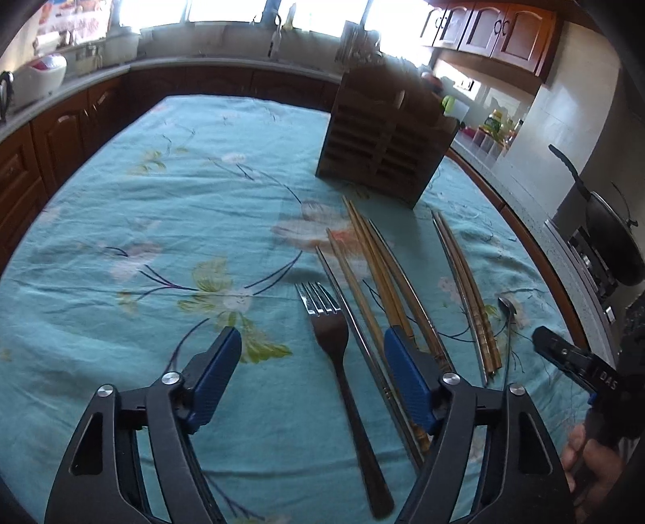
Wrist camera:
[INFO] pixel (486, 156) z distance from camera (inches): 27
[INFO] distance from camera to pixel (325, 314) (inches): 6
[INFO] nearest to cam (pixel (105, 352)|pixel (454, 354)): pixel (105, 352)
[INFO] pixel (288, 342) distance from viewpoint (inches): 6
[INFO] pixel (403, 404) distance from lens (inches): 5
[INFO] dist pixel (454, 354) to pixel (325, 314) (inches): 5
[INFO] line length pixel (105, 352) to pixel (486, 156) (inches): 43
